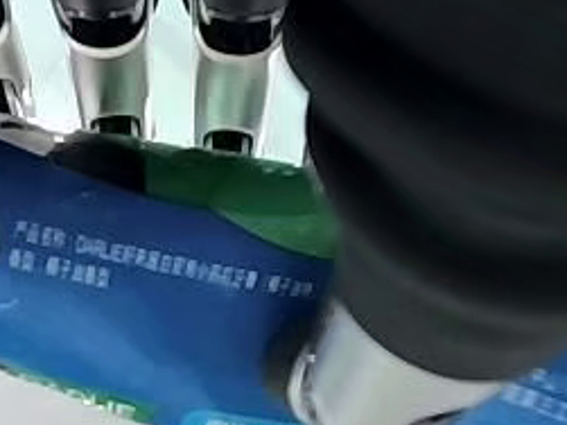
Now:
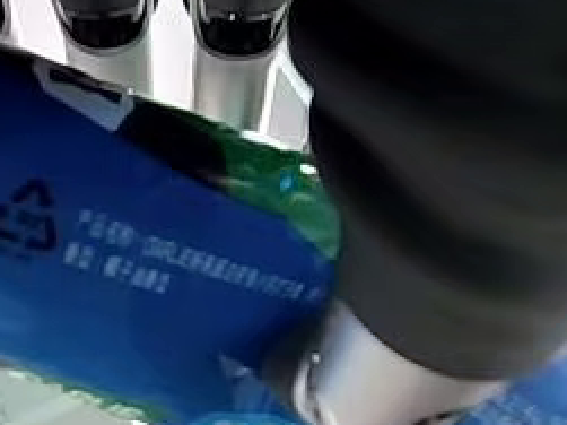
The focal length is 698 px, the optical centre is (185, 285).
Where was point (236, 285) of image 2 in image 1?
moved
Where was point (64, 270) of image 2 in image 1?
moved
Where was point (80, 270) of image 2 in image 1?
moved
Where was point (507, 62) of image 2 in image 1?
on the gripper
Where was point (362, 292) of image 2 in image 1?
on the gripper
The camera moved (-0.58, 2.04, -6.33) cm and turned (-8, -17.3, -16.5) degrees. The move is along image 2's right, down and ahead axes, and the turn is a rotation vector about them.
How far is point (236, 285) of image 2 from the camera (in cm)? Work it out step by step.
Match in image 1: it moved, so can't triangulate
Depth ≈ 9.4 cm
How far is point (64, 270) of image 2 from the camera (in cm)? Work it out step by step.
Match in image 1: it moved, so can't triangulate
Depth ≈ 9.0 cm
